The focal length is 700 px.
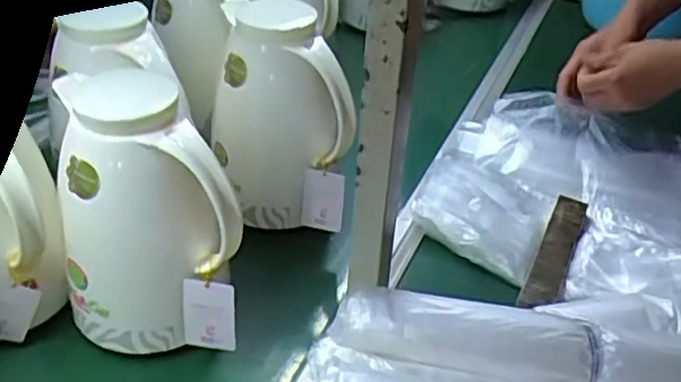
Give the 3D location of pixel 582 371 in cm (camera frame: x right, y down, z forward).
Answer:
(21.1, 15.8, 61.1)

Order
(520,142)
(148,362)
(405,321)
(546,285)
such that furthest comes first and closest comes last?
(520,142), (546,285), (148,362), (405,321)

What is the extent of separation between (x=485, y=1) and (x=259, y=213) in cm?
88.1

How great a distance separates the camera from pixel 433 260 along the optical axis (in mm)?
868

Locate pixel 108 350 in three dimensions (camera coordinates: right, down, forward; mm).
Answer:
(-230, 158, 690)

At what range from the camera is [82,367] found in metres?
0.686

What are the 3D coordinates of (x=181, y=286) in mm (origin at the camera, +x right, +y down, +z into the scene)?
(-150, 90, 661)

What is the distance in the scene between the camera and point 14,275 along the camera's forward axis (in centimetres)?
65.2

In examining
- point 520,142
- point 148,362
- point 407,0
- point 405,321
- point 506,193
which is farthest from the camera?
point 520,142

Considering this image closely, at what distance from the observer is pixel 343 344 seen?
61.1 centimetres

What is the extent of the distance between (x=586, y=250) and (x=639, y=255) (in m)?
0.062

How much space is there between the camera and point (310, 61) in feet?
2.431

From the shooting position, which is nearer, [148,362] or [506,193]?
[148,362]

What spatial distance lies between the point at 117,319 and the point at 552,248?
496 mm

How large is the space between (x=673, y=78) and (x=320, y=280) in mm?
509

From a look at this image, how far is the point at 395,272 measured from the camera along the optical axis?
0.894 meters

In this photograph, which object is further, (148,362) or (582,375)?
(148,362)

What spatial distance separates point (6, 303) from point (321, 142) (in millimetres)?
359

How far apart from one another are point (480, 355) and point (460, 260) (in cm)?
24.9

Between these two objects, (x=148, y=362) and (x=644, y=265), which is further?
(x=644, y=265)

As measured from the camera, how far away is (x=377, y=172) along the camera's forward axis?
572 mm

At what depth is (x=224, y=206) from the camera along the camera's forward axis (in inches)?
23.48

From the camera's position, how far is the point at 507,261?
814mm
